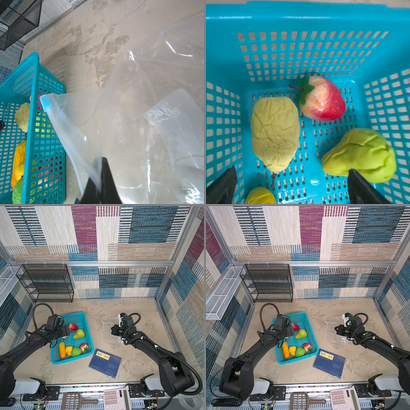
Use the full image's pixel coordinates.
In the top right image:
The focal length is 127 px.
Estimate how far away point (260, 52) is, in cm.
13.9
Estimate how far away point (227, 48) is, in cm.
12.7
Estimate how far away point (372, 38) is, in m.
0.15
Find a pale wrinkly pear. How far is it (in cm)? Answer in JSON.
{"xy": [275, 131], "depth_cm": 13.8}
